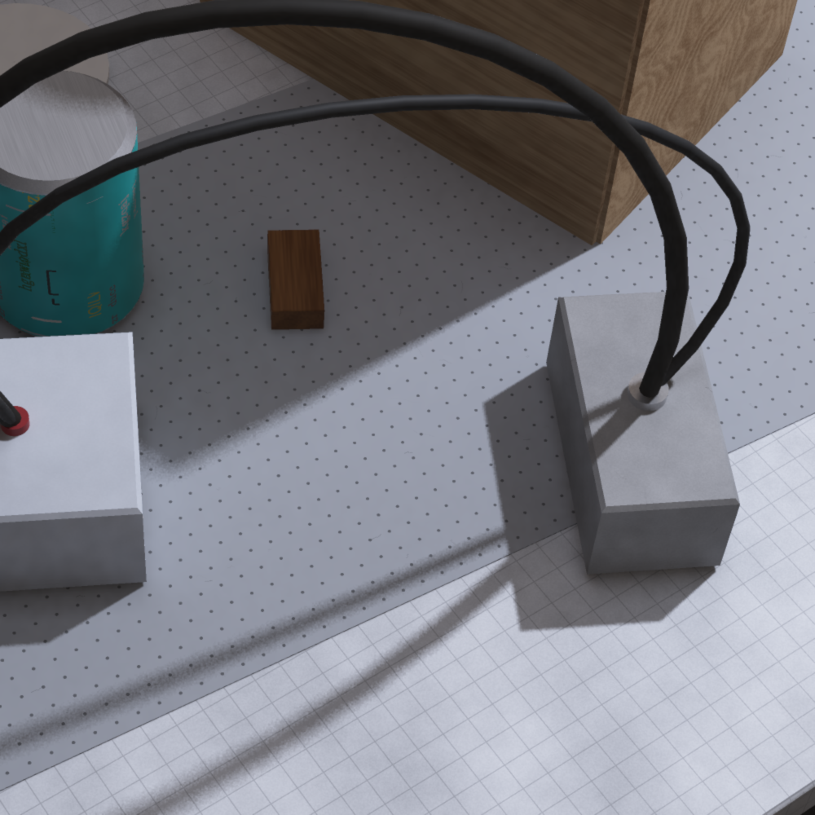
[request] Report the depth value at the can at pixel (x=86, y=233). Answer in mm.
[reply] I'd estimate 982 millimeters.
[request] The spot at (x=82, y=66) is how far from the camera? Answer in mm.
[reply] It's 1144 millimeters away.
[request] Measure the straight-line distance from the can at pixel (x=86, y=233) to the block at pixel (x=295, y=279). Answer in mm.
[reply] It comes to 115 millimeters.
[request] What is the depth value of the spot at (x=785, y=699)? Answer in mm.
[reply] The camera is 954 millimeters from the spot at (x=785, y=699).
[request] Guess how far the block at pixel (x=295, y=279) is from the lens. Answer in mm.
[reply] The block at pixel (x=295, y=279) sits about 1054 millimeters away.
